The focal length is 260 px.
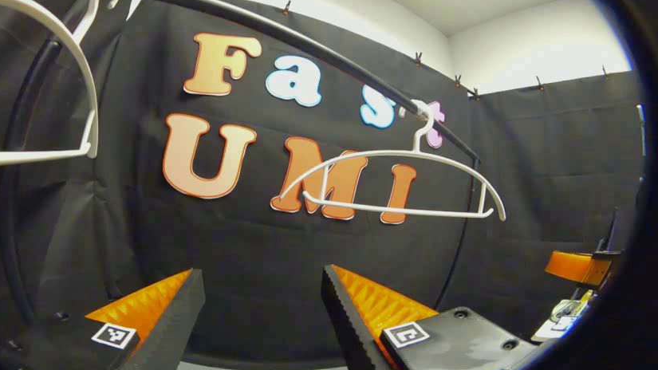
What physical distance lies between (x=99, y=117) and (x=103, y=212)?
408mm

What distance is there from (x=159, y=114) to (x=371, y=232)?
958 mm

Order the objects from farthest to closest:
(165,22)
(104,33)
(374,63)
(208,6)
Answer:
(374,63), (165,22), (104,33), (208,6)

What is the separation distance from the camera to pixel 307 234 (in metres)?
0.917

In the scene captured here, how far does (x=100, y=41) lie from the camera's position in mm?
490

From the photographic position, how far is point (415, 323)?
0.288 ft

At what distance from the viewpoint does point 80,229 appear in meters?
0.492

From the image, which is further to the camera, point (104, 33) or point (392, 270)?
point (392, 270)

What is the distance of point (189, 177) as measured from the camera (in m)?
0.790

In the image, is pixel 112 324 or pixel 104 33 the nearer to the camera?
pixel 112 324

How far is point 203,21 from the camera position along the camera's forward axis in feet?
2.506

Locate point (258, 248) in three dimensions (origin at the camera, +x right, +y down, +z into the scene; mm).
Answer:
(-239, 263, 865)

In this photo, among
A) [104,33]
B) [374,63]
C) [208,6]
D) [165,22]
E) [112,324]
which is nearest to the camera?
[112,324]

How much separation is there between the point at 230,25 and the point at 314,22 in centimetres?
39.0

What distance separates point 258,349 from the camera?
89.5cm

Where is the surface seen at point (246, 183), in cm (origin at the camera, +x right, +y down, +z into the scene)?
(-28.4, -0.5, 84.7)

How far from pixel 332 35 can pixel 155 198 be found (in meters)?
1.084

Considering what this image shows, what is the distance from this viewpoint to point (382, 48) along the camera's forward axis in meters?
1.098

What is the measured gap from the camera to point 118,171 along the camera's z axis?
678mm

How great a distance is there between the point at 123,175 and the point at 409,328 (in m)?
0.974

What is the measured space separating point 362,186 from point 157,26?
3.812 feet

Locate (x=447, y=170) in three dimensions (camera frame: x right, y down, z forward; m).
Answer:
(0.577, -0.061, 1.135)

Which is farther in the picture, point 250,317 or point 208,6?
point 250,317
